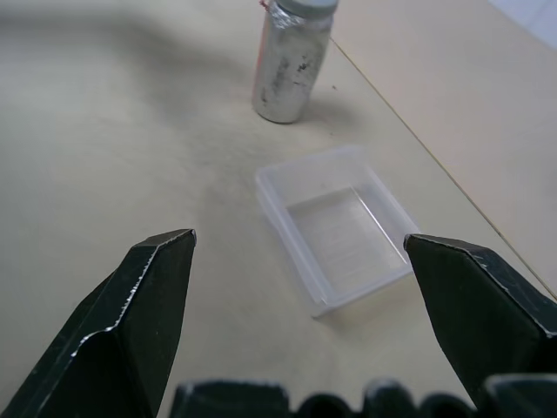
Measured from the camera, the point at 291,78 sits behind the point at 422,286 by 20 cm.
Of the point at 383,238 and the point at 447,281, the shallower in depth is the point at 447,281.
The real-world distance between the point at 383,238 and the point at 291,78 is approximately 15 cm.
